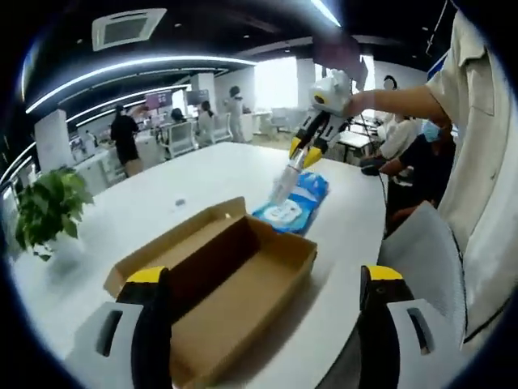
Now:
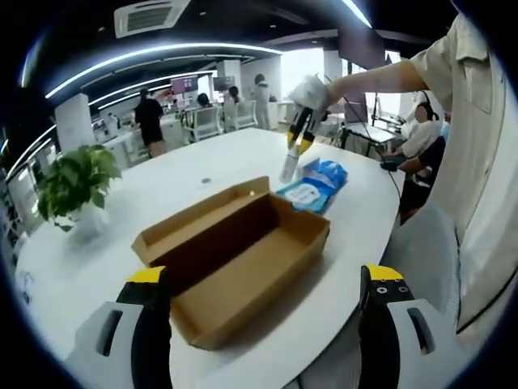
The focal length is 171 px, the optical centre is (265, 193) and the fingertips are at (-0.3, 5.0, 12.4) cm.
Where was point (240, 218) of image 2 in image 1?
[217, 245]
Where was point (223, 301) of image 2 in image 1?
[211, 339]
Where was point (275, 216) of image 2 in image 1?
[255, 240]
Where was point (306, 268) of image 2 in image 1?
[295, 295]
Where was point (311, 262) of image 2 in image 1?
[300, 288]
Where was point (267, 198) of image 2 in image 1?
[244, 222]
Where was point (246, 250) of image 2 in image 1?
[227, 279]
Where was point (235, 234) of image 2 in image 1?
[213, 264]
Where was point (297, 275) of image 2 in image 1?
[287, 304]
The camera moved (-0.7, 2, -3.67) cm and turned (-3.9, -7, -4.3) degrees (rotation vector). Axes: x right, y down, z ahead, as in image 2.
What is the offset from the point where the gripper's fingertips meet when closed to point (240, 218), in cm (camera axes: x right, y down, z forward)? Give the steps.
In image 1: (217, 245)
Lens distortion: too large to triangulate
Depth ≈ 33.7 cm
Right of the camera = (x - centre x) × depth / focal length = (240 - 265) × 33.7 / 171 = -4.9 cm
Down from the camera = (y - centre y) × depth / focal length = (218 - 193) × 33.7 / 171 = 4.9 cm
Offset = (right, down, depth) - fingertips = (-4.9, 4.9, 33.7) - (-0.3, 5.0, 12.4) = (-4.6, -0.1, 21.3) cm
Would closing now pinch that exact spot? no
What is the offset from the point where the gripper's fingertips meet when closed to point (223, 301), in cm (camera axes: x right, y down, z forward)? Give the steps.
In image 1: (211, 339)
Lens distortion: too large to triangulate
Depth ≈ 25.0 cm
Right of the camera ≈ -7.3 cm
Down from the camera ≈ 19.0 cm
Offset = (right, down, depth) - fingertips = (-7.3, 19.0, 25.0) - (-0.3, 5.0, 12.4) = (-7.0, 14.0, 12.6) cm
Would closing now pinch that exact spot? no
